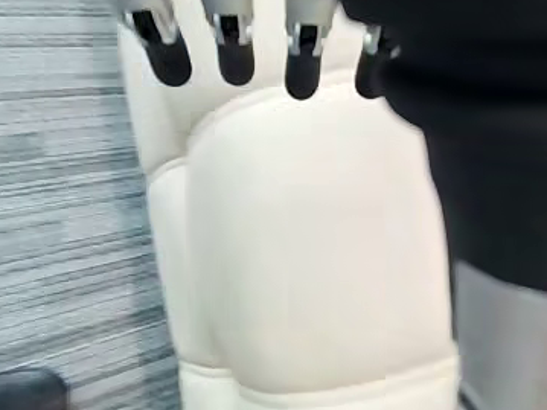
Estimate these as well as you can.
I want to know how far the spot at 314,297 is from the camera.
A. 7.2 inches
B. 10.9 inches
B
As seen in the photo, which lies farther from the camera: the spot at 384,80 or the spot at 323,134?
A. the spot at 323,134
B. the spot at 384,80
A
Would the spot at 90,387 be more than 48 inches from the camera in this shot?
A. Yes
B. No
B
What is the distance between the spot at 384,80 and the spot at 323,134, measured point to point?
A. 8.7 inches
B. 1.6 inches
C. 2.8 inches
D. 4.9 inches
A
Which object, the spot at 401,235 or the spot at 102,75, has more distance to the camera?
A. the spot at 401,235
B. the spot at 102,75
B
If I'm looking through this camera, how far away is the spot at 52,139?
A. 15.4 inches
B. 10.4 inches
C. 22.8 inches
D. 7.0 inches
C
